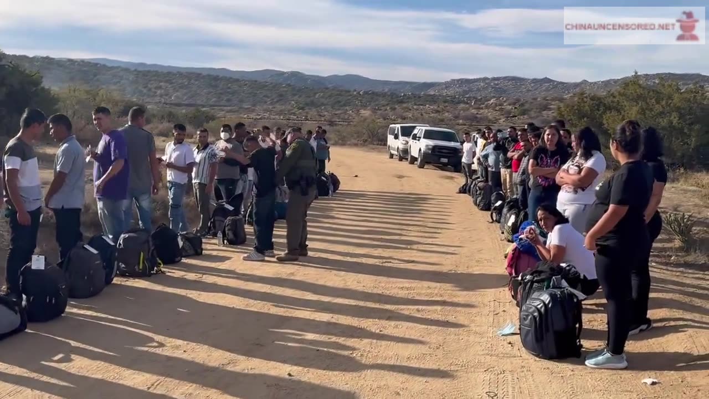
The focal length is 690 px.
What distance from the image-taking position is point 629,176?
16.8 feet

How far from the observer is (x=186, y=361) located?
559 centimetres

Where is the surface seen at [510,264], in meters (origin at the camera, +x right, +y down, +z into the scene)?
(1.73, 0.72, 7.71)

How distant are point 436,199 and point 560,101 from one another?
53.8 meters

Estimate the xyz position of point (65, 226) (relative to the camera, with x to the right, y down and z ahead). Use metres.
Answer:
(-3.06, 0.29, 7.34)

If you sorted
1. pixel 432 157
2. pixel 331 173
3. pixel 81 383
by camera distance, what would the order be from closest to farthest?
pixel 81 383, pixel 331 173, pixel 432 157

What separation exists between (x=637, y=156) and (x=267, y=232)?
5610mm

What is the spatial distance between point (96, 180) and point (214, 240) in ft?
9.46

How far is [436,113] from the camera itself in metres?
68.4

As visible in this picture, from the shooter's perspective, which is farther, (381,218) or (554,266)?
(381,218)

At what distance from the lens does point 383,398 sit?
494 cm

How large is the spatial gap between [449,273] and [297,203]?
2288 mm

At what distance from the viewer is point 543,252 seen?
22.5 feet

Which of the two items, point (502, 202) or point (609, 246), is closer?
point (609, 246)

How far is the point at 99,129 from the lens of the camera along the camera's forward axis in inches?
321

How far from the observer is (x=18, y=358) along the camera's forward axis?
5520 mm

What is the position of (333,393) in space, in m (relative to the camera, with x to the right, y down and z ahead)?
(-0.15, 1.40, 5.01)

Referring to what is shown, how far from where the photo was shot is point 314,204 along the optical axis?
1600 centimetres

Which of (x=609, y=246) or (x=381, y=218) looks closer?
(x=609, y=246)

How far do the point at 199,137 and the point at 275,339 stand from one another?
18.7ft

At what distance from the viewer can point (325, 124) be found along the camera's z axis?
57.5 meters

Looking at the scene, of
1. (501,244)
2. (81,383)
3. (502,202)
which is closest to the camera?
(81,383)

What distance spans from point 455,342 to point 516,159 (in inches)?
252
